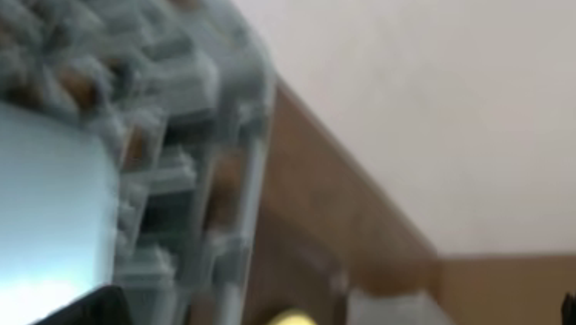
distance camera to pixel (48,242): 17.3 cm
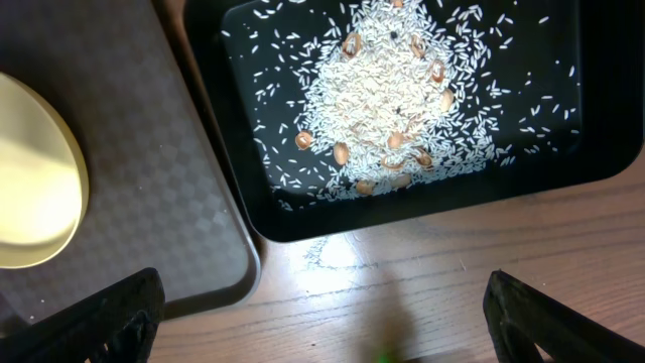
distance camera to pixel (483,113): 24.6 cm
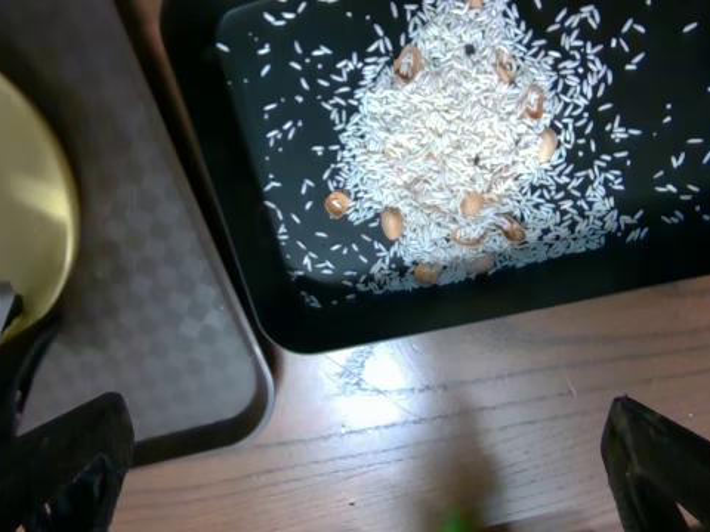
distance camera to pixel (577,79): 23.2 cm
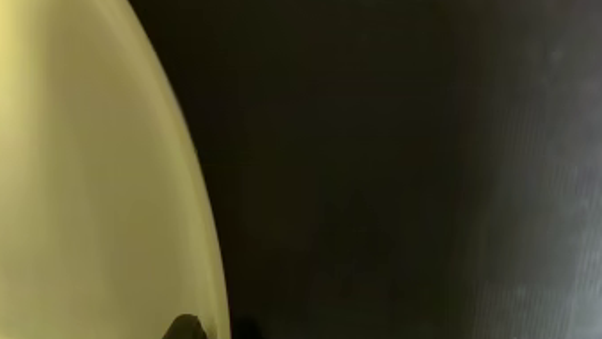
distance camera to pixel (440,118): 8.6 cm
